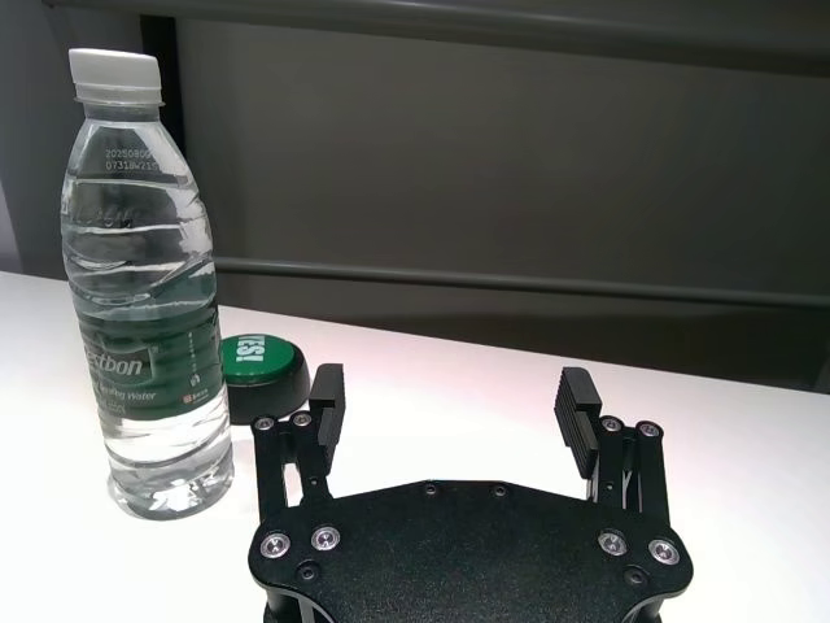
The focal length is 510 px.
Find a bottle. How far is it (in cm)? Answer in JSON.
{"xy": [134, 219], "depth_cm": 19.7}
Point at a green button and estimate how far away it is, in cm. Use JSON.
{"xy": [254, 360], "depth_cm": 36.2}
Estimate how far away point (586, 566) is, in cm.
10.2
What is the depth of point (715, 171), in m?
0.894
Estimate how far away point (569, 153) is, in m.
0.889
